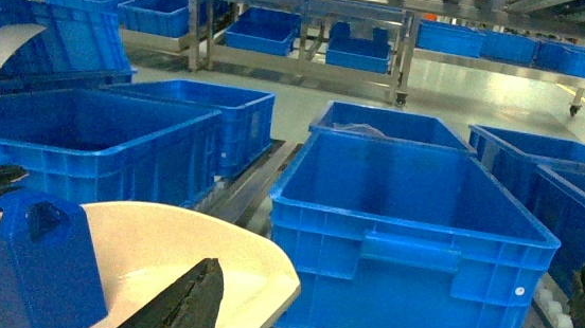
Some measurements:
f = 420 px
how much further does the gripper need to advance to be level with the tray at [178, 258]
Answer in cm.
18.4
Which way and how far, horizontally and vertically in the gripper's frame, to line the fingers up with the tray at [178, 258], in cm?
left by 14.6 / down by 15.4
